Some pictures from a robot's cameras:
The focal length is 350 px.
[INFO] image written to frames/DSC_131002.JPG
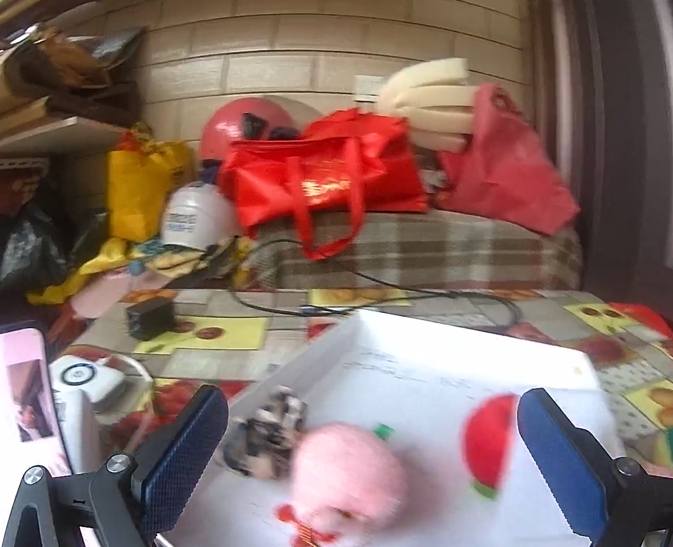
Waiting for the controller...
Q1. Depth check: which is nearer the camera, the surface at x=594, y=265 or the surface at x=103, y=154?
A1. surface at x=594, y=265

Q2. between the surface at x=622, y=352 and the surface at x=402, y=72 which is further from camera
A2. surface at x=402, y=72

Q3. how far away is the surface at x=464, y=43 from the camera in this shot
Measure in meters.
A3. 0.895

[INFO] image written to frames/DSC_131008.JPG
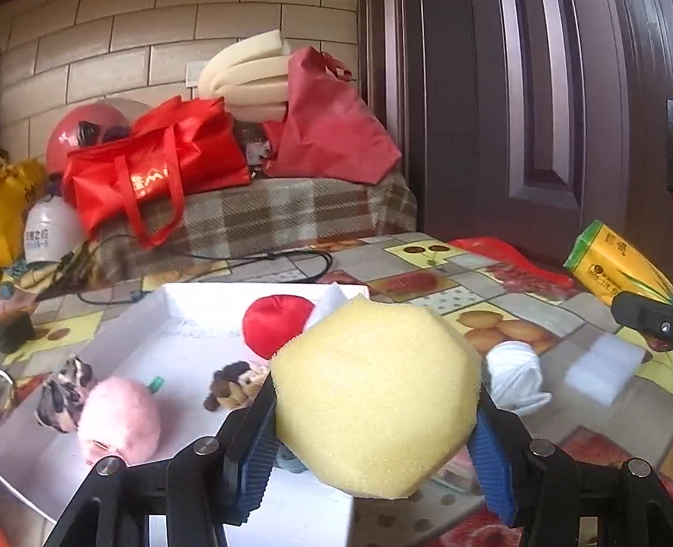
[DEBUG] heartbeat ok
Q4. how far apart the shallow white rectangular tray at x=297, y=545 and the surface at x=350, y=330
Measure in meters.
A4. 0.125

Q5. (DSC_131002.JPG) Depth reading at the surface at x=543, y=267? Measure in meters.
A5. 0.656

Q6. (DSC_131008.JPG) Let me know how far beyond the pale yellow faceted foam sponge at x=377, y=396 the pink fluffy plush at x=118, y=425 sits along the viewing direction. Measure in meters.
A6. 0.078

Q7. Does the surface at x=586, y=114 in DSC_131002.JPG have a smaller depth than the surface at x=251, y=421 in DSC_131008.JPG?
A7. No

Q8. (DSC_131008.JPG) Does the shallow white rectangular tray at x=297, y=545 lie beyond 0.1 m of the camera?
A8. Yes

